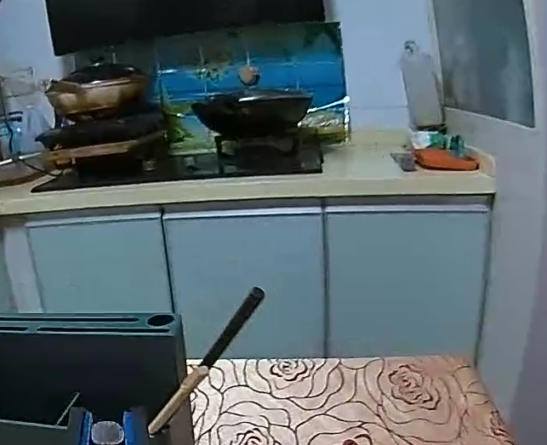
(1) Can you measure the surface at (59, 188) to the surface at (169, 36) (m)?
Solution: 0.58 m
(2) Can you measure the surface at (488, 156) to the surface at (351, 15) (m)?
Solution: 0.68 m
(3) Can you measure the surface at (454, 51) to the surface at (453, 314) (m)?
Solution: 0.70 m
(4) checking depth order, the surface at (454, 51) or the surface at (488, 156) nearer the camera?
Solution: the surface at (488, 156)
